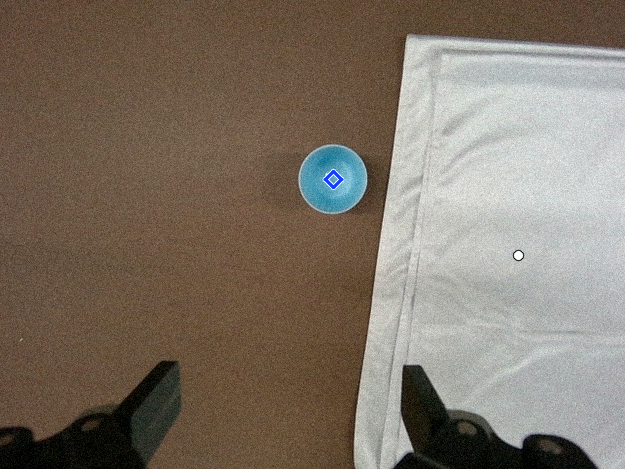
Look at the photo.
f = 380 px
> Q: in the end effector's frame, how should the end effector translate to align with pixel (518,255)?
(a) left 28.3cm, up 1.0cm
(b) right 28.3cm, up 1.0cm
(b)
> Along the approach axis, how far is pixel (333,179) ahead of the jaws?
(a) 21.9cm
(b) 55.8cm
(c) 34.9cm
(c)
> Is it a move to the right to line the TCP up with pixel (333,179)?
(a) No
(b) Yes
(b)
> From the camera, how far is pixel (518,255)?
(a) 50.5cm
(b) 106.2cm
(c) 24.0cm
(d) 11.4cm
(a)
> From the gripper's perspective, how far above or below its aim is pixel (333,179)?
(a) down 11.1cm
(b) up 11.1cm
(b)
